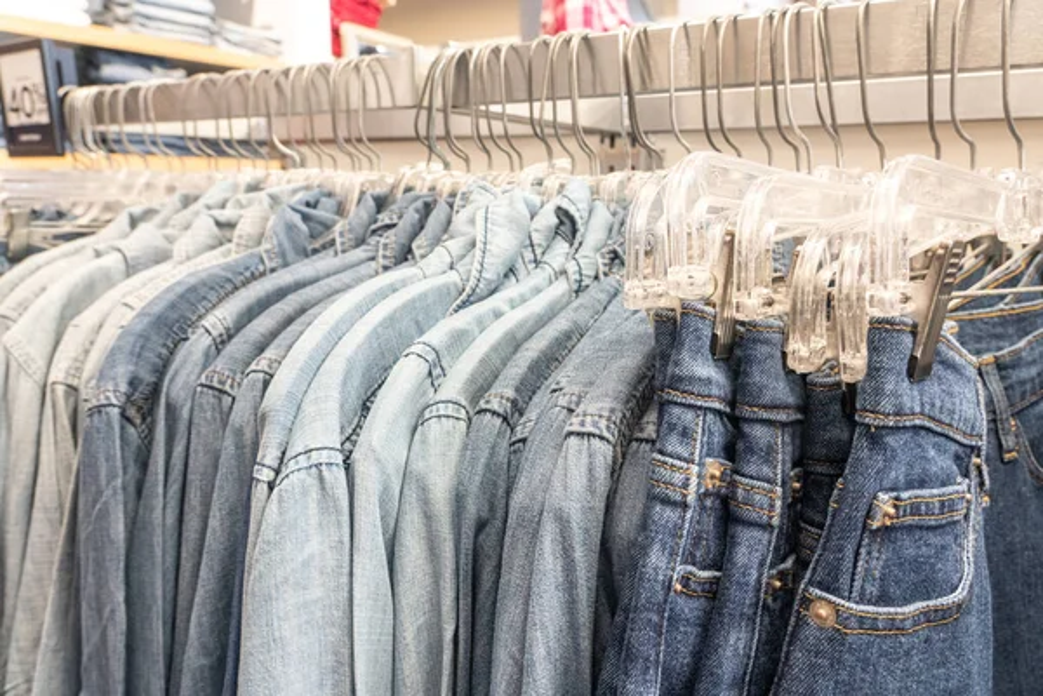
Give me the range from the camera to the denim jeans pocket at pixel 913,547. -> 552 mm, roughly.
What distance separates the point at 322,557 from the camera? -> Close to 650 mm.
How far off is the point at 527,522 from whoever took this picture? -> It's about 624 mm away.
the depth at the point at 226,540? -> About 720 mm.
